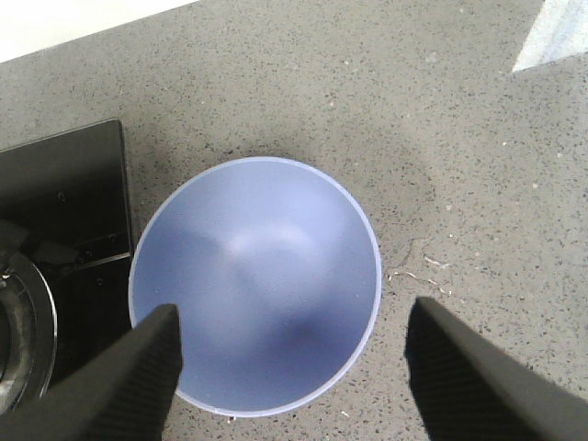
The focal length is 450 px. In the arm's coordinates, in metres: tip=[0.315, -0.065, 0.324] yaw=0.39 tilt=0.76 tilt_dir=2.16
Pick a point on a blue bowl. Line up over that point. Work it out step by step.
Blue bowl: at (262, 248)
Going straight down, the gripper lands at: (349, 362)
Error right in the image ≈ -0.063 m
Error up in the image ≈ 0.086 m
Image right, in the arm's axes = (cos(yaw), sin(yaw)) = (cos(0.39), sin(0.39)) = (0.925, 0.380)
Image up, in the arm's axes = (-sin(yaw), cos(yaw)) = (-0.380, 0.925)
Move = error right · image right + error up · image up = -0.063 · (0.925, 0.380) + 0.086 · (-0.380, 0.925) = (-0.091, 0.056) m
Goal = tip + move = (0.315, -0.065) + (-0.091, 0.056) = (0.224, -0.009) m
Distance to move = √((-0.091)² + 0.056²) = 0.107 m
Lined up before moving (within 0.02 m)? 0.107 ≥ 0.02, so no
